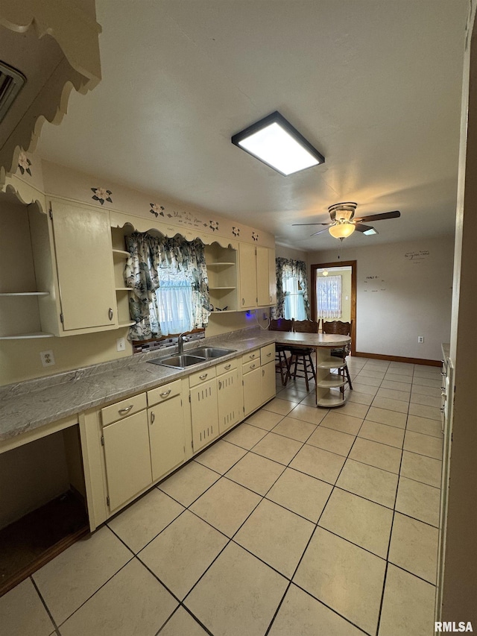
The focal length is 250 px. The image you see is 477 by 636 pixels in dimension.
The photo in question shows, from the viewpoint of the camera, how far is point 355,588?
1.31m

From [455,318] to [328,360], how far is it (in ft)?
9.69

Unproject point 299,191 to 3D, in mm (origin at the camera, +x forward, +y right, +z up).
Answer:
(2309, 565, 1157)

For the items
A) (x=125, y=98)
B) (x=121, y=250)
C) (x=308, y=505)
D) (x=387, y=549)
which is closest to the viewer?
(x=125, y=98)

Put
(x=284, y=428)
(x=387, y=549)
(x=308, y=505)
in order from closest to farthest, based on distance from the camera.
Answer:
(x=387, y=549) → (x=308, y=505) → (x=284, y=428)

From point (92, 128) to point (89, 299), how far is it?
107 cm

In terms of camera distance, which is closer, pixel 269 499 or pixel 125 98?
pixel 125 98

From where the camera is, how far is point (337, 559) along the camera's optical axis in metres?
1.46

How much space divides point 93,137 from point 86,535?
2475 mm

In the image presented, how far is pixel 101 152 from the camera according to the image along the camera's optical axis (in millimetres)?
1600

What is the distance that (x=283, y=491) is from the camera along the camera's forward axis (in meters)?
1.96

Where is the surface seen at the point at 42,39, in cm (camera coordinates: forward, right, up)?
(56, -44, 62)

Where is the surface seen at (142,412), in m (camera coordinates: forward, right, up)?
(1.88, -0.72, -0.71)

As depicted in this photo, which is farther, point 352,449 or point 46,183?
point 352,449

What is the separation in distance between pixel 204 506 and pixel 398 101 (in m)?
2.72

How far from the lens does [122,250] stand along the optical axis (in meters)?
2.38

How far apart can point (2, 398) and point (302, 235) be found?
409 cm

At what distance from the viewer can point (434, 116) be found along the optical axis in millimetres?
1338

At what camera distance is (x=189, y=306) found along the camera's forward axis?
304 centimetres

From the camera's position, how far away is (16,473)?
1758 millimetres

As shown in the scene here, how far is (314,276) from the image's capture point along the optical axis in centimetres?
611

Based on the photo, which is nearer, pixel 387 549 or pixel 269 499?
pixel 387 549

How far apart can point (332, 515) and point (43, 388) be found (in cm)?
225
